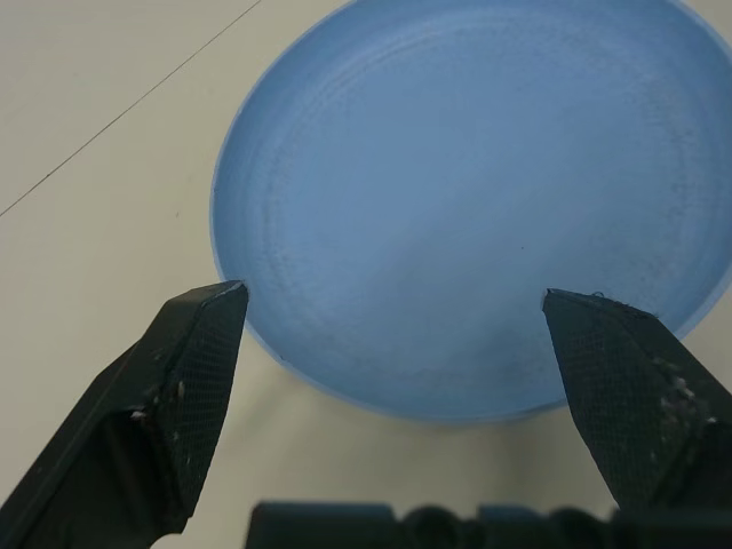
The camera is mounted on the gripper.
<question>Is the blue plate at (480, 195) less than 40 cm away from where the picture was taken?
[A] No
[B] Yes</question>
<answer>[B] Yes</answer>
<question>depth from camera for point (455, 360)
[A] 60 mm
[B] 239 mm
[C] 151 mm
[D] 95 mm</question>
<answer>[C] 151 mm</answer>
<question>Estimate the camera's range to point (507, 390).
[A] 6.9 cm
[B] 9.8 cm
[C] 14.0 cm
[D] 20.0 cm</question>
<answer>[C] 14.0 cm</answer>
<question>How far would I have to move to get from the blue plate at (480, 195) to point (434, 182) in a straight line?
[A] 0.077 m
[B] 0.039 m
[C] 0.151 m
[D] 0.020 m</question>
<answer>[D] 0.020 m</answer>
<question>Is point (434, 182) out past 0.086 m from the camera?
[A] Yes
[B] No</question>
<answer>[A] Yes</answer>
